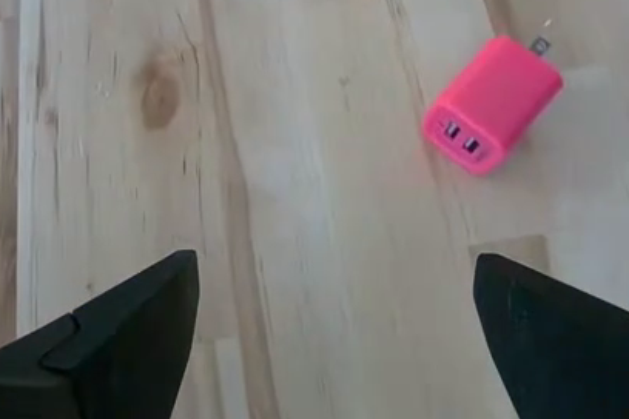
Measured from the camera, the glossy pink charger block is 0.181 m away.
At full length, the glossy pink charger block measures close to 0.050 m.
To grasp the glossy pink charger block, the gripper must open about 0.033 m.
